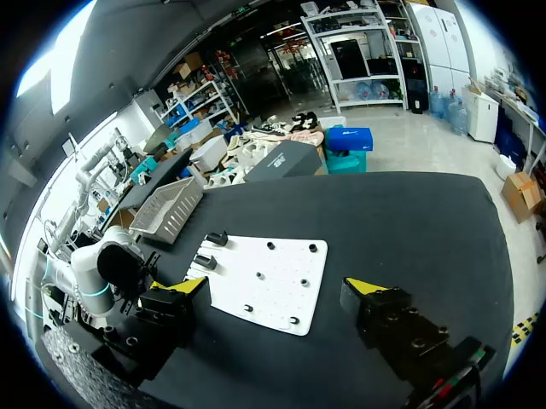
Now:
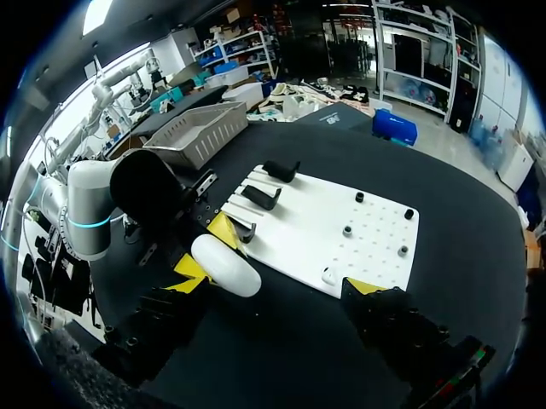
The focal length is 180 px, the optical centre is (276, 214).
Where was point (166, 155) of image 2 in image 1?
[147, 235]
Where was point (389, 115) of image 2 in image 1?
[342, 129]
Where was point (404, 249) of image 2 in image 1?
[304, 281]
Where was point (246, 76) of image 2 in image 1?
[210, 129]
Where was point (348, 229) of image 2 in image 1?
[258, 274]
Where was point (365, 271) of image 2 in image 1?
[275, 303]
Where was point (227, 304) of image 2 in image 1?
[197, 337]
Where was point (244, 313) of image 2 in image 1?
[207, 341]
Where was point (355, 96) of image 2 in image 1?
[303, 125]
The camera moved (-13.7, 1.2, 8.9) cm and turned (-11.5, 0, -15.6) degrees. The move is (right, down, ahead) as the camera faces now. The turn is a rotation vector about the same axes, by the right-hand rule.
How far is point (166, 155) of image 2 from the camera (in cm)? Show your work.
In image 1: (147, 235)
Lens distortion: too large to triangulate
Depth ≈ 42.5 cm
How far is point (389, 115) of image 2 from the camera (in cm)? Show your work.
In image 1: (342, 129)
Lens distortion: too large to triangulate
Depth ≈ 96.3 cm
